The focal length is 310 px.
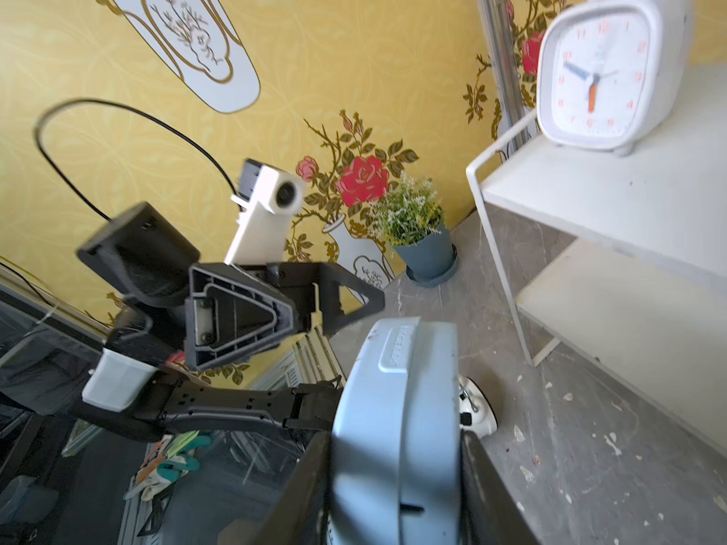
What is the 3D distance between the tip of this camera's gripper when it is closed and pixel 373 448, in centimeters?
1.2

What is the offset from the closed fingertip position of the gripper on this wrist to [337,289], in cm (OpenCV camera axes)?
(-3.0, -3.7, 18.6)

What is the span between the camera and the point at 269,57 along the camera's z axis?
56.3 centimetres

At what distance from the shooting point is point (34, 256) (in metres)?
0.542

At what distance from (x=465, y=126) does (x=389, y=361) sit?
2.722ft

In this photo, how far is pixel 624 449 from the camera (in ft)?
1.174

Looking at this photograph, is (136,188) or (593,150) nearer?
(593,150)

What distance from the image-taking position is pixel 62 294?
0.578 m

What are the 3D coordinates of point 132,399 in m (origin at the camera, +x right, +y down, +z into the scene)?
(-0.280, 0.146, 0.399)

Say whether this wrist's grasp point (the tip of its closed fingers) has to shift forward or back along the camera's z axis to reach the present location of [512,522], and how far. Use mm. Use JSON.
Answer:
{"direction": "back", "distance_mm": 35}

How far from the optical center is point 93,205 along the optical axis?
0.541 meters

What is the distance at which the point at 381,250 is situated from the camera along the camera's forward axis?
2.724 feet

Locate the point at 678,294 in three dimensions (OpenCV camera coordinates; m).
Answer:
(0.328, 0.022, 0.292)

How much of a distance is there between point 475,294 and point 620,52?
0.468m

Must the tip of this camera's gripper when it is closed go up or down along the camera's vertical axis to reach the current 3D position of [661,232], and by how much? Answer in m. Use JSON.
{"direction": "up", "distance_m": 0.073}

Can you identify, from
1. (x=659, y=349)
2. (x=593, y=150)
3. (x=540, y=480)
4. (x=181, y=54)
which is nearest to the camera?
(x=593, y=150)

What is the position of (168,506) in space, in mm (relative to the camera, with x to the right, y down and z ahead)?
(-417, 472, 696)

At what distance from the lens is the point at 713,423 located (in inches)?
8.80

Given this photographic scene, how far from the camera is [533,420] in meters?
0.428

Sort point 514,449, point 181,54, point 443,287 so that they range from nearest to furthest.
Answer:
point 514,449 → point 181,54 → point 443,287

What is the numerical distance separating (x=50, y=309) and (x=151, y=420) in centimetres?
31.0

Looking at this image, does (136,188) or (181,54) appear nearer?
(181,54)

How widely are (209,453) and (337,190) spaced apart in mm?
637

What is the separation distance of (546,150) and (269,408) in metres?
0.470

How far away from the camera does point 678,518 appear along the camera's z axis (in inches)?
11.87

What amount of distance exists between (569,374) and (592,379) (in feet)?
0.095

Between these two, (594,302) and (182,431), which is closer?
(594,302)
